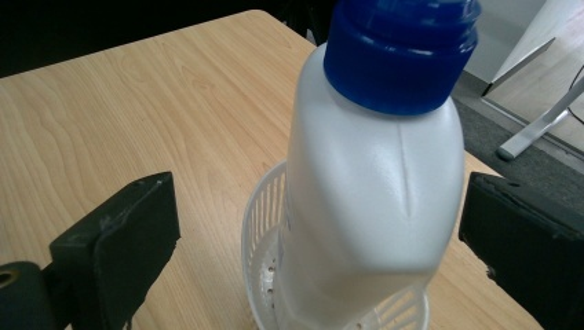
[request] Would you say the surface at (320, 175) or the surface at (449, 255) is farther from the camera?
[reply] The surface at (449, 255).
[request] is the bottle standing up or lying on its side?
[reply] it's standing upright in the basket.
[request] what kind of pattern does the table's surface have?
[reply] light wood grain
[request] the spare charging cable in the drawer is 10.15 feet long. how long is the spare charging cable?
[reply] 10.15 feet
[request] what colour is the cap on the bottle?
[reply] dark blue
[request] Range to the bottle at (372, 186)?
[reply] 7.3 cm.
